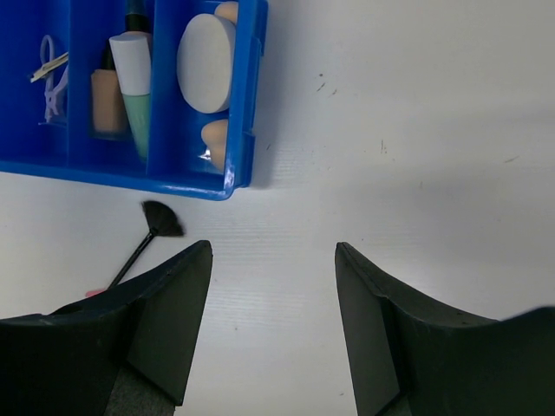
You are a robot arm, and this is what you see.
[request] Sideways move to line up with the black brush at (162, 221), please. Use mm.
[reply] left by 133
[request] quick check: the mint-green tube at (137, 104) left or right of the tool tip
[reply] left
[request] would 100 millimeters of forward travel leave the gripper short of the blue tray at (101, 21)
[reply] yes
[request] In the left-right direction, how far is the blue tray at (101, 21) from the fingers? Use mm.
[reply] left by 178
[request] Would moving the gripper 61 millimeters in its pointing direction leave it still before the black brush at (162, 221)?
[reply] yes
